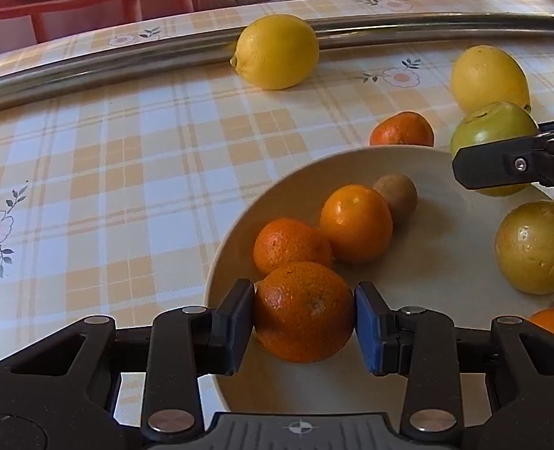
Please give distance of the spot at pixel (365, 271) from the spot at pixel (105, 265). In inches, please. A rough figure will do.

Roughly 5in.

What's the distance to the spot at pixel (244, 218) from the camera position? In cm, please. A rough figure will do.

About 21cm.

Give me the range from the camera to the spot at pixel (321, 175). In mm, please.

Roughly 230mm from the viewpoint.

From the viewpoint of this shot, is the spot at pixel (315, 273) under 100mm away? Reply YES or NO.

NO

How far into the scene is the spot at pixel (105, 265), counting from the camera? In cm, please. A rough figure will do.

It's roughly 23cm from the lens.

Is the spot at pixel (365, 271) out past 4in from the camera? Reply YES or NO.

YES

